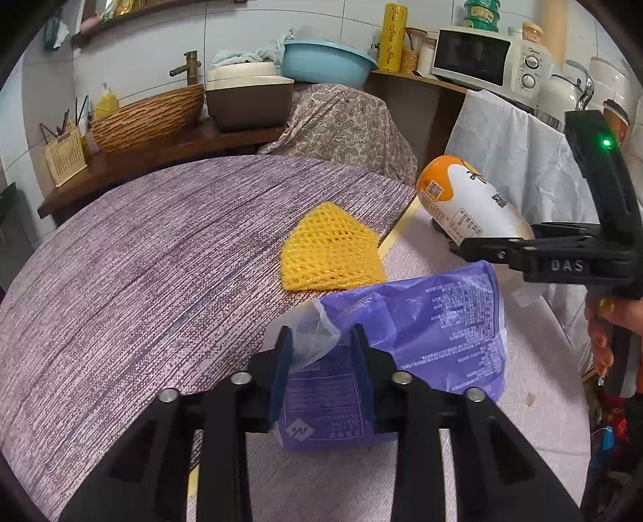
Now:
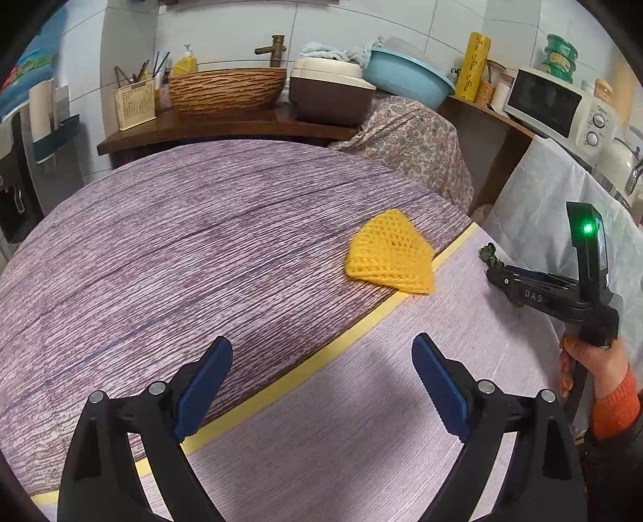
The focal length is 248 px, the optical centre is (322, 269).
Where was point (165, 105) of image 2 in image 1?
[94, 149]
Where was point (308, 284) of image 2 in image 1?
[248, 309]
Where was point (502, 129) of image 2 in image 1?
[433, 92]
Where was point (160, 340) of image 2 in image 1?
[122, 403]
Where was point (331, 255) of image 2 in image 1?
[267, 271]
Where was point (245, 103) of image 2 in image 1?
[168, 129]
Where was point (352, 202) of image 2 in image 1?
[282, 205]
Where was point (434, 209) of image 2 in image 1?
[373, 190]
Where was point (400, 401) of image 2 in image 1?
hidden
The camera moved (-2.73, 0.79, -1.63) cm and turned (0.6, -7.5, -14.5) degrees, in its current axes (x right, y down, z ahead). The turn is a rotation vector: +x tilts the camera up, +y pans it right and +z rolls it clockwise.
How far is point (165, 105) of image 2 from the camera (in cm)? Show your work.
Same point in image 1: (94, 149)
Lens distortion: too large to triangulate
Depth by eye ≈ 61.4 cm
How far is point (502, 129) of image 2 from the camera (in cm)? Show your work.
Same point in image 1: (433, 92)
Lens distortion: too large to triangulate
Depth by eye ≈ 69.6 cm
